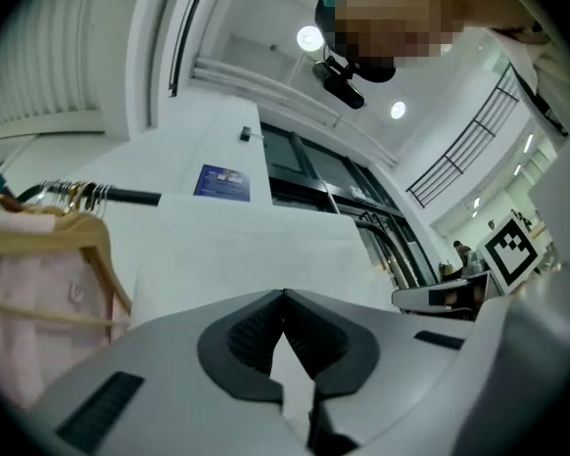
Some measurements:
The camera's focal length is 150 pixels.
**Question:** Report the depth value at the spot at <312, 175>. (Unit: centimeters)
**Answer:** 207.6 centimeters

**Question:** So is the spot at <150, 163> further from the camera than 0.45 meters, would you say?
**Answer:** yes

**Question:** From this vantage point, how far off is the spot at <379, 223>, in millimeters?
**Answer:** 2067 millimeters

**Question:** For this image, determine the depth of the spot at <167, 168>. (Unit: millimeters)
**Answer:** 665 millimeters

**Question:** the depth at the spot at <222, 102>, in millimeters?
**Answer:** 1614 millimeters

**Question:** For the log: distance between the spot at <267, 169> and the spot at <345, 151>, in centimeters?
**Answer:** 300.9 centimeters

